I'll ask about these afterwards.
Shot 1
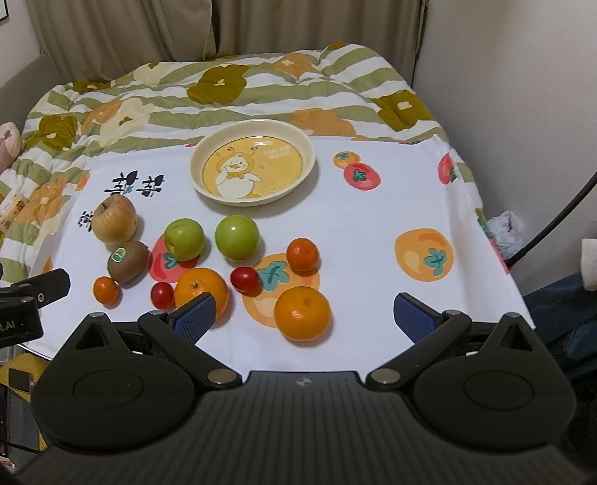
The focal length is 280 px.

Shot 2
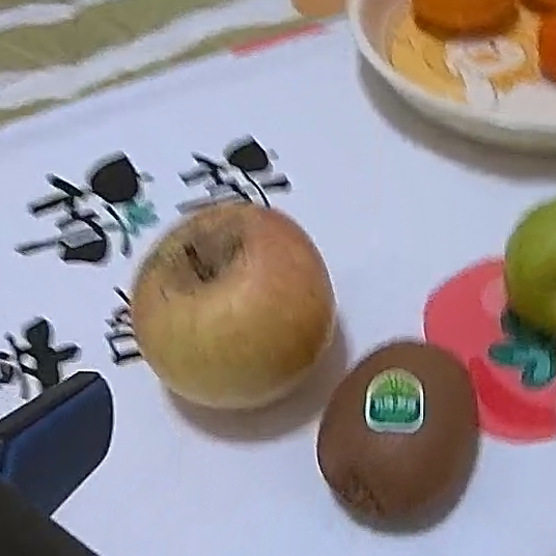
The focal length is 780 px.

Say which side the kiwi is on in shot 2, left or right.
right
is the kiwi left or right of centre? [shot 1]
left
